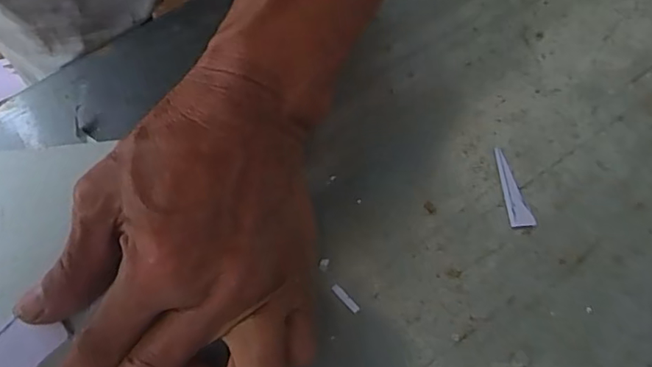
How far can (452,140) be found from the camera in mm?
270

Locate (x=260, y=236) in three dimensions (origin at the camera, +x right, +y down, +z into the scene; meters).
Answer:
(-0.025, 0.020, 0.203)

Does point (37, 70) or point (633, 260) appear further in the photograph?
point (37, 70)

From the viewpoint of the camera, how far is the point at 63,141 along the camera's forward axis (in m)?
0.27

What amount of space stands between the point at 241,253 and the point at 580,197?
0.17 metres

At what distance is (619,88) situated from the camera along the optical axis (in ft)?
0.92

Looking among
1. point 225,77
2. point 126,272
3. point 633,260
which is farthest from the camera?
point 633,260

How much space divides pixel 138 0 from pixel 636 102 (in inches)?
14.45

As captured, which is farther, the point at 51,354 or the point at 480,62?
the point at 480,62

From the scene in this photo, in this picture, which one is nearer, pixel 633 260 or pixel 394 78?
pixel 633 260

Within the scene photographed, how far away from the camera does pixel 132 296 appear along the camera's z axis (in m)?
0.19

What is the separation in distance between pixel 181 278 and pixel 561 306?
164 mm

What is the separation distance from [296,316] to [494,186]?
0.379ft

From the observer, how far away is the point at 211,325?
0.20 metres

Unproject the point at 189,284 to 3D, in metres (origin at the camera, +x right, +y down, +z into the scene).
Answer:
(-0.046, 0.034, 0.184)

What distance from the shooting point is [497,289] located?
0.24 metres

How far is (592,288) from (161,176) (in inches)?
7.50

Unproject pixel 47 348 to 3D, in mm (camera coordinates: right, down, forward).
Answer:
(-116, 69, 226)

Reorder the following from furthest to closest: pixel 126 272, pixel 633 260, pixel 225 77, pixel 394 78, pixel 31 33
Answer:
pixel 31 33, pixel 394 78, pixel 633 260, pixel 225 77, pixel 126 272

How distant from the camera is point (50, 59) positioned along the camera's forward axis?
47.5 cm

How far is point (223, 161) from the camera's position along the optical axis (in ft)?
0.66

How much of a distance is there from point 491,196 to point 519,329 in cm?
6.1

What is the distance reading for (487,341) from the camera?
0.23 meters
